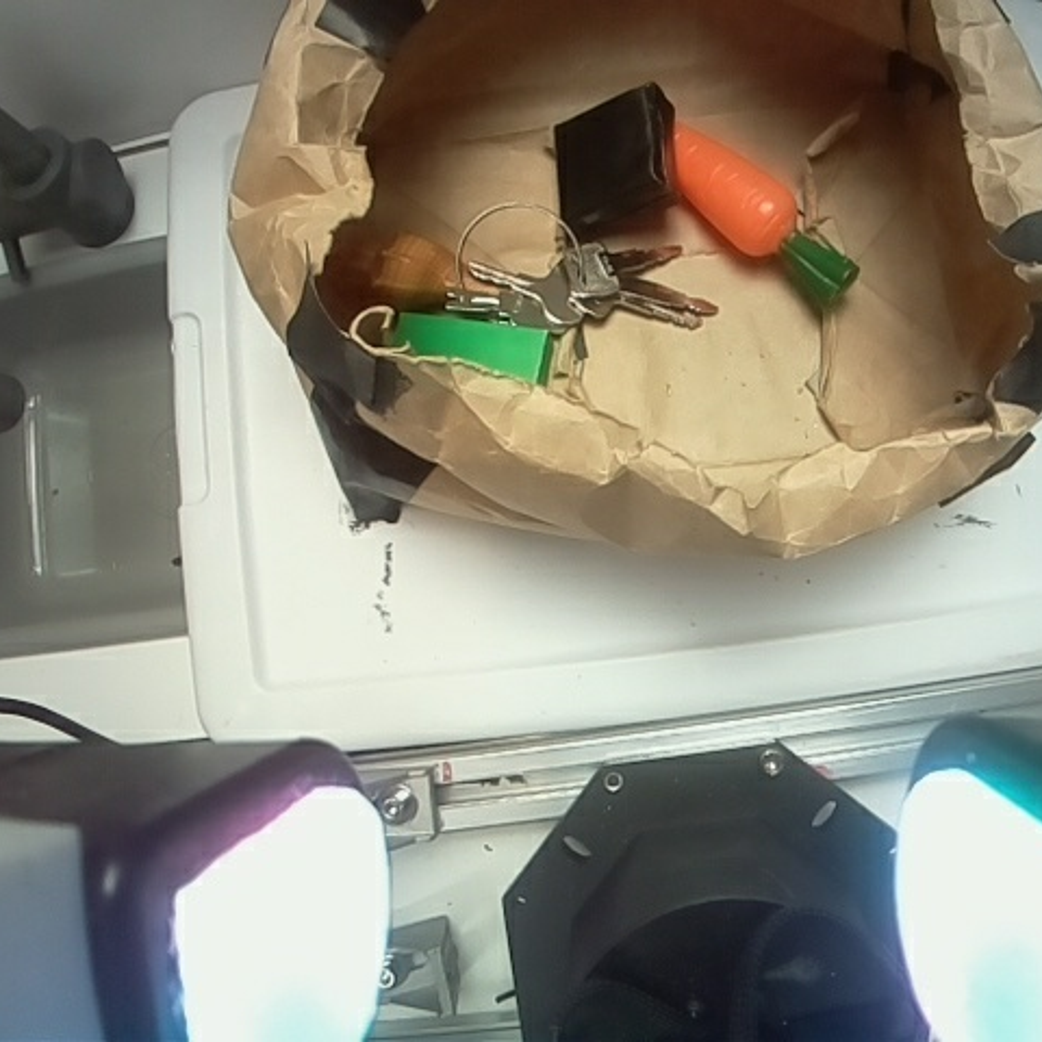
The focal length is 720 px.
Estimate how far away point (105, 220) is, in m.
0.304
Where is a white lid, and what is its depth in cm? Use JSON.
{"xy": [676, 608], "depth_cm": 28.7}
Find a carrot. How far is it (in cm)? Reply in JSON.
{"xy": [734, 187], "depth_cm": 27.9}
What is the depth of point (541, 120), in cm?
30.2
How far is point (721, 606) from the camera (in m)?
0.286
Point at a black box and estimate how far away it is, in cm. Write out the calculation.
Location: (617, 150)
Edges: (558, 190), (671, 135)
Span in pixels = sqrt((671 - 558)^2 + (190 - 135)^2) = 126 px
True span ≈ 4.9 cm
Depth = focal length * true span / span in pixels = 720 * 4.9 / 126 = 28.0 cm
